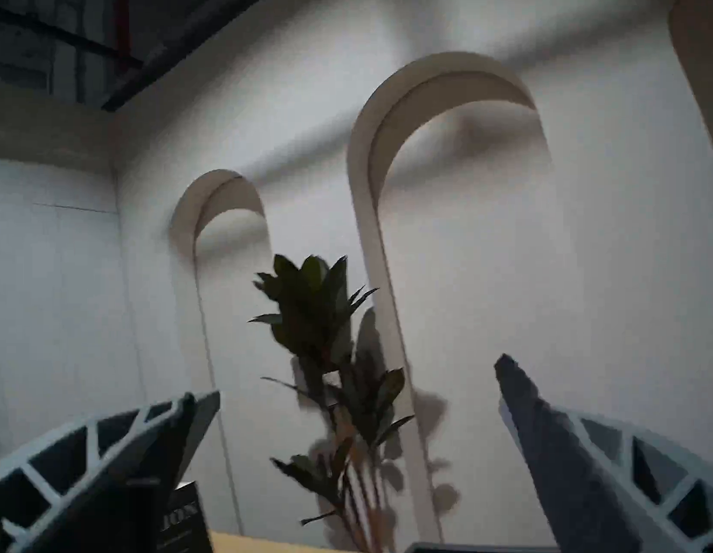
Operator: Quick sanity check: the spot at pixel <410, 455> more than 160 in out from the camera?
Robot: No
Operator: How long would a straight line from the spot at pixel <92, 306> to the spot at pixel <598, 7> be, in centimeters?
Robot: Roughly 285.5 cm in a straight line.
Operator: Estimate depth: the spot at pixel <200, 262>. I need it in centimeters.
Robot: The camera is 256.6 cm from the spot at pixel <200, 262>.
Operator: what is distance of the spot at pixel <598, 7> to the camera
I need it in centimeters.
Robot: It's roughly 130.4 cm from the lens.
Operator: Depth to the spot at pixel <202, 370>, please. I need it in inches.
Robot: I'd say 96.1 in.
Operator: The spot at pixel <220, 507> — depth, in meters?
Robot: 2.338 m, roughly.
